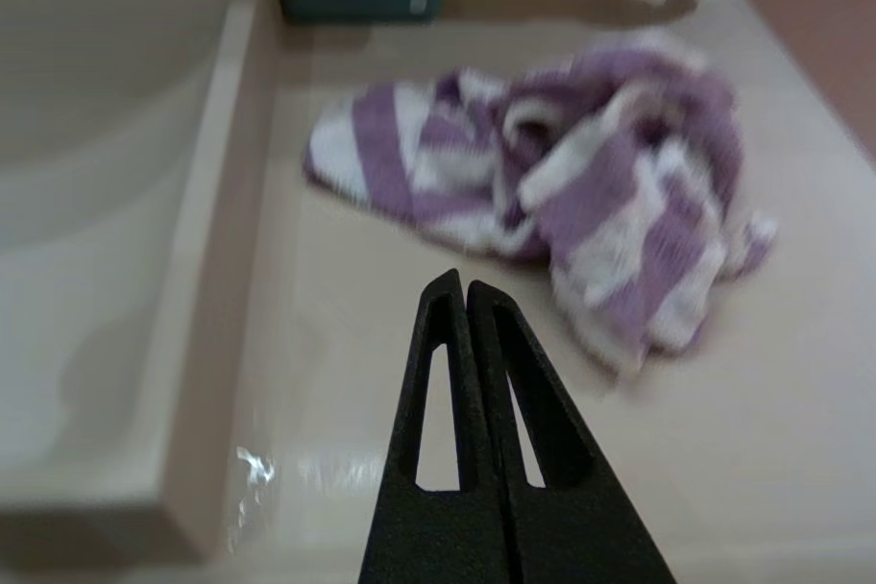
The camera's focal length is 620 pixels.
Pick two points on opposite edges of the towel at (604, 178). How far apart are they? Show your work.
Real span ≈ 19.9 cm
Edge pixels: (443, 77), (749, 270)
Span in the image = √((749 - 443)² + (270 - 77)²) = 362 px
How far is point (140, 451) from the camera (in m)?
0.200
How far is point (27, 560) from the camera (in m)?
0.217
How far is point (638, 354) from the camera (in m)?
0.265
